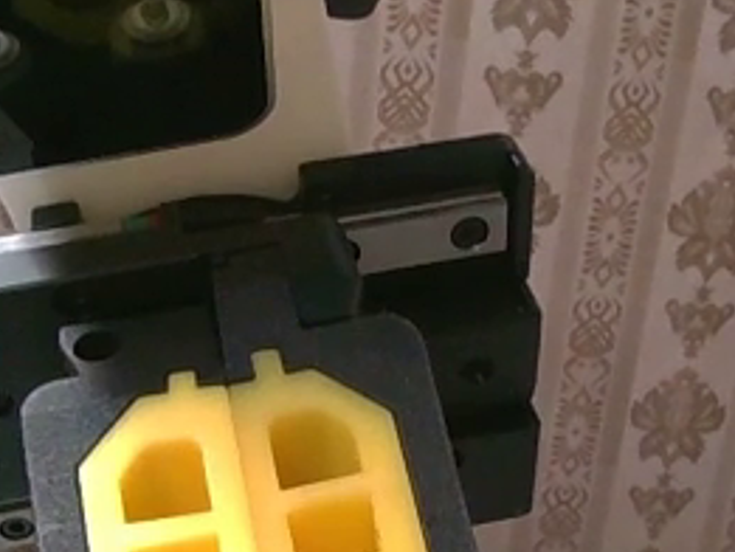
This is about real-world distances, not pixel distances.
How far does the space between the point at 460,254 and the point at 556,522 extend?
0.626 meters

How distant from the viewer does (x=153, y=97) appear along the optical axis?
0.419 ft

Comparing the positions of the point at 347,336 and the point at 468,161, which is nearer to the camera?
the point at 347,336

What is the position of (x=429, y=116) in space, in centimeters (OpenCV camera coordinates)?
(3.7, -9.3, 67.9)

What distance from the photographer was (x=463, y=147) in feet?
0.562

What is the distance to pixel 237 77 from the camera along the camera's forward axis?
0.129 meters

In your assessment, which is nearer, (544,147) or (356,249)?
(356,249)

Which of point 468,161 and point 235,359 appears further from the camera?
point 468,161

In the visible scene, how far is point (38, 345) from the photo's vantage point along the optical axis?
15.4 cm

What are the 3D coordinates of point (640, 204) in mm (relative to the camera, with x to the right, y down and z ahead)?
(172, -44, 710)

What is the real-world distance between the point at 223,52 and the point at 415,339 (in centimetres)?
4.4

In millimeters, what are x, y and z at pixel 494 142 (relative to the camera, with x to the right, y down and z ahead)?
(19, -20, 172)

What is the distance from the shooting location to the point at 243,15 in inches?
4.76

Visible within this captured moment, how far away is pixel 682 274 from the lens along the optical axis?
2.380 ft

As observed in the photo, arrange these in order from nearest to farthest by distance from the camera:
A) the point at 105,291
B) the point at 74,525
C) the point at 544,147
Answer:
the point at 74,525, the point at 105,291, the point at 544,147

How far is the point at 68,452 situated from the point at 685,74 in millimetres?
620

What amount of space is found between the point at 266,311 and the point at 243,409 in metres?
0.015

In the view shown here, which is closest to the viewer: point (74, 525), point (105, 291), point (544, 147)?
point (74, 525)

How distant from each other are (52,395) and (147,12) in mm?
51

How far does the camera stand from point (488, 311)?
0.174 metres

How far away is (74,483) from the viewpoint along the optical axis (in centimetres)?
13.2

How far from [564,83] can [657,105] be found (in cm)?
6.1

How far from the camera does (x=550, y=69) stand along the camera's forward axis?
68.1 cm
